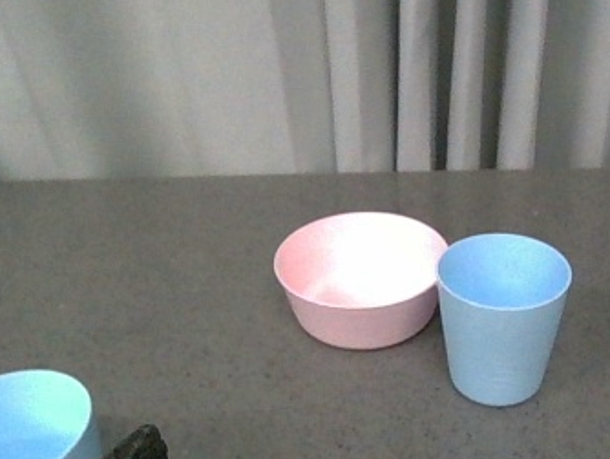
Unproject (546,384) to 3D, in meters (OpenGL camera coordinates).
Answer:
(0.150, -0.096, -0.432)

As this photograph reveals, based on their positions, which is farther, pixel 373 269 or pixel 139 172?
pixel 139 172

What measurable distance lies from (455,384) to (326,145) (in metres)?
0.342

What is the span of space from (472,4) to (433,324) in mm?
292

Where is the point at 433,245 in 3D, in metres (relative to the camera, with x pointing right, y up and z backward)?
(0.093, -0.012, -0.515)

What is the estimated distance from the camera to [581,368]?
442mm

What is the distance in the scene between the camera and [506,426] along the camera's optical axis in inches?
15.97

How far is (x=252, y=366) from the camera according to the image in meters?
0.478

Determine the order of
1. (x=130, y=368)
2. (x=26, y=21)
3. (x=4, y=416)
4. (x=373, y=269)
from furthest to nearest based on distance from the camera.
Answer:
(x=26, y=21)
(x=373, y=269)
(x=130, y=368)
(x=4, y=416)

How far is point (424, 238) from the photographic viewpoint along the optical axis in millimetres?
525

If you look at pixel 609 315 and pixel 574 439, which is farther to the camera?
pixel 609 315

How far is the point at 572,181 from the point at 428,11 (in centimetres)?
21.2

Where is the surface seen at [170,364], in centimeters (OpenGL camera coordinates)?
(-8.7, -9.0, -48.9)

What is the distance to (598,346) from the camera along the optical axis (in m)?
0.460

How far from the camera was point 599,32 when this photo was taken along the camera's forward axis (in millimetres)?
636

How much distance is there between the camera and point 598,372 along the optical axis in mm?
437

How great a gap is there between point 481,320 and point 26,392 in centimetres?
23.4

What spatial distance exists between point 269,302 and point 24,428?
20.3cm

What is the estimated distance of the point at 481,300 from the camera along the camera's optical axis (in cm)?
44.6

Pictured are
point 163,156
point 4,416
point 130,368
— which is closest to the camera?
point 4,416

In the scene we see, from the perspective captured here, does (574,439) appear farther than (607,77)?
No

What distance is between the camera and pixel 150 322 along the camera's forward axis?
534mm

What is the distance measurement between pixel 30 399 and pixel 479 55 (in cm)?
46.9
